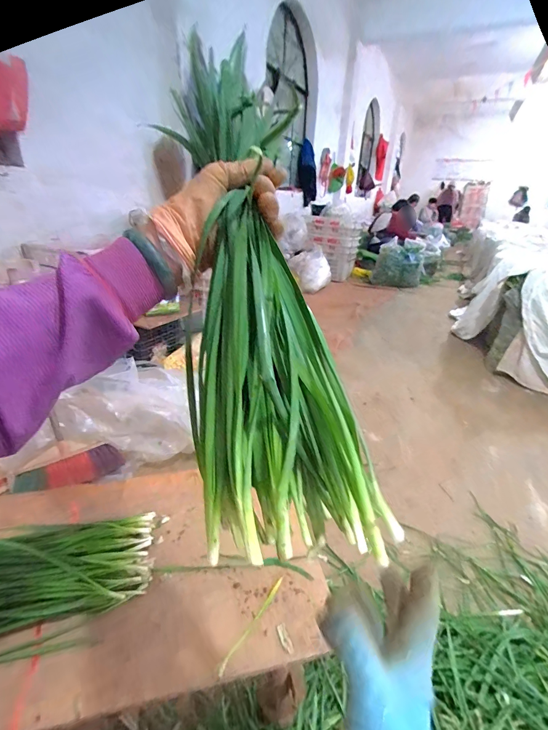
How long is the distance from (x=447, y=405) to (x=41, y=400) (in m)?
1.828

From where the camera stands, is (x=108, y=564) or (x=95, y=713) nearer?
(x=95, y=713)

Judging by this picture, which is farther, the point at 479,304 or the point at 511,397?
the point at 479,304

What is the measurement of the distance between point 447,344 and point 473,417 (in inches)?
34.53

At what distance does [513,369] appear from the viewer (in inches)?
75.72

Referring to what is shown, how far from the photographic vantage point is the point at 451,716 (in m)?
0.646

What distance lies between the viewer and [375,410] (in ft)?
5.563

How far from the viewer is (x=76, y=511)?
677 mm

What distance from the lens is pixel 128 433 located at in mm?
1194

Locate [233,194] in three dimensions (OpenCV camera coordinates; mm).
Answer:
(-35, -149, 307)

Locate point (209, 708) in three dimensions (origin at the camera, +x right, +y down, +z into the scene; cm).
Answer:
(-12.5, 65.9, 67.1)

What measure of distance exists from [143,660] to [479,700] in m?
0.644

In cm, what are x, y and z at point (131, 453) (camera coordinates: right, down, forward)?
(-49.6, 31.0, 121.8)

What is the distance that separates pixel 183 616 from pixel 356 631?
1.285 feet

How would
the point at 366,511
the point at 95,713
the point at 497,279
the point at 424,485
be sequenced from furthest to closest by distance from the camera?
the point at 497,279
the point at 424,485
the point at 95,713
the point at 366,511

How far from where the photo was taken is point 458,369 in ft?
6.867

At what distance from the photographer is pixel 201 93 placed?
0.330 m

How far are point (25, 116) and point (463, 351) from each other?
8.124ft

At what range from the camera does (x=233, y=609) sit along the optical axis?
0.528 m

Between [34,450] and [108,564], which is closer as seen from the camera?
[108,564]

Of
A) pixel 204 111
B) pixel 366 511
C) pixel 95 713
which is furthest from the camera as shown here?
pixel 95 713

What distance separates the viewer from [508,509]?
1144mm

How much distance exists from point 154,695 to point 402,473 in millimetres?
1120
